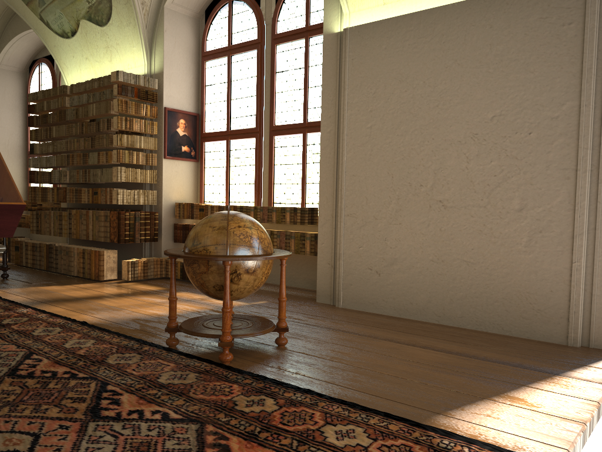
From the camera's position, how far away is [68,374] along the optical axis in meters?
4.31

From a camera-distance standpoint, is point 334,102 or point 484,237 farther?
point 334,102

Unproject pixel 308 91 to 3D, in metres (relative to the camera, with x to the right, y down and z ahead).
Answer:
(0.14, -2.51, 9.05)

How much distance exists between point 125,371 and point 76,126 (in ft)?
24.7

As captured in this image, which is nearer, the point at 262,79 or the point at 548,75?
the point at 548,75

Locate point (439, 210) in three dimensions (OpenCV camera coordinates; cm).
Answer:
(175, -32, 659)

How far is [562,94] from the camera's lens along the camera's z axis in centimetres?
567

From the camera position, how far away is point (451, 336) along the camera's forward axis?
6001 millimetres

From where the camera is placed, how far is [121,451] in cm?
299

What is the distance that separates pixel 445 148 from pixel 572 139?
1.44 metres

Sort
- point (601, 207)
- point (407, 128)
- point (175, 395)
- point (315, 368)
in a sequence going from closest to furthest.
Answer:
point (175, 395), point (315, 368), point (601, 207), point (407, 128)

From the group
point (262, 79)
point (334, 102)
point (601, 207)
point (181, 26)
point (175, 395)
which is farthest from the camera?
point (181, 26)

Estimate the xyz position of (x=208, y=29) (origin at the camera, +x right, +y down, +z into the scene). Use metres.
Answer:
(-1.88, -4.21, 10.60)

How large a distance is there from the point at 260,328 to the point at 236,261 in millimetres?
764

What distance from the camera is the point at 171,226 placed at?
34.4 feet

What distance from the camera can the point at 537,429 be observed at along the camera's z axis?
349 cm

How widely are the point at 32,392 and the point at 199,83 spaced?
26.9 feet

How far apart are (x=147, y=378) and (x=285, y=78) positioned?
6574 millimetres

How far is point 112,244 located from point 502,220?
825 centimetres

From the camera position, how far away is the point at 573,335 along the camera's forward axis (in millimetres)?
5674

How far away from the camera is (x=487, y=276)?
246 inches

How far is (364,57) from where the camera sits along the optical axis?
23.7 ft

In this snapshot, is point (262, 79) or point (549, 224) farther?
point (262, 79)
